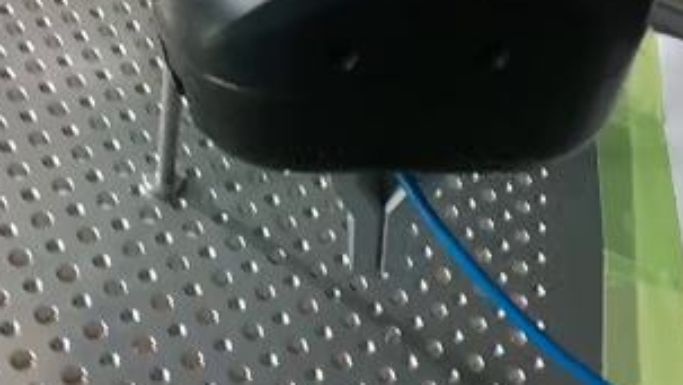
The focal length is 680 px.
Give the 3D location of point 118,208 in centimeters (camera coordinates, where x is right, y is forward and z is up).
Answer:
(-10.0, 30.7, -0.7)

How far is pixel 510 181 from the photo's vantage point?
38.3 centimetres

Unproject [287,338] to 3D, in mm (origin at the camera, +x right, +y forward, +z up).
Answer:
(-23, 292, -63)

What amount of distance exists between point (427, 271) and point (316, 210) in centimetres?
6.2

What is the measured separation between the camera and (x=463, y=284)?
13.14 inches

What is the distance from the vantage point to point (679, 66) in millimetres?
482

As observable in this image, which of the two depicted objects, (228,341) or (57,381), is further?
(228,341)

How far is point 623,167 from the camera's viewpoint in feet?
1.363

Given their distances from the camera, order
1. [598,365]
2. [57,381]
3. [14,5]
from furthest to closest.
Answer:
1. [14,5]
2. [598,365]
3. [57,381]

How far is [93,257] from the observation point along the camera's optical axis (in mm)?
290

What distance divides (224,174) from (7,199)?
0.096 metres

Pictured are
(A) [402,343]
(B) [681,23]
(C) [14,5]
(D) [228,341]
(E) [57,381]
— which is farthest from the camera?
(B) [681,23]

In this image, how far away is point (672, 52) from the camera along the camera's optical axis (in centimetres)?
48.7

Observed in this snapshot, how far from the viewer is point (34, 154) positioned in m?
0.311

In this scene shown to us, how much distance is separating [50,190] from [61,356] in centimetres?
8.0

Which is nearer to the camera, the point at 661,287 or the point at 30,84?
the point at 30,84

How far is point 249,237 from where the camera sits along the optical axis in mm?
316

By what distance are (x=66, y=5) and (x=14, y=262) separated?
0.156 meters

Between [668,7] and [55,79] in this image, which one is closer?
[55,79]

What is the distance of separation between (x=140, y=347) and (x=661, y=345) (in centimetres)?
25.2

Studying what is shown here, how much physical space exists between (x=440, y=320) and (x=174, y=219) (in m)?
0.132

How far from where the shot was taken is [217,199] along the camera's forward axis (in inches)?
12.78

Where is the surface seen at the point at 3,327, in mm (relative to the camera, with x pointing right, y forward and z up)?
(-132, 264, -53)
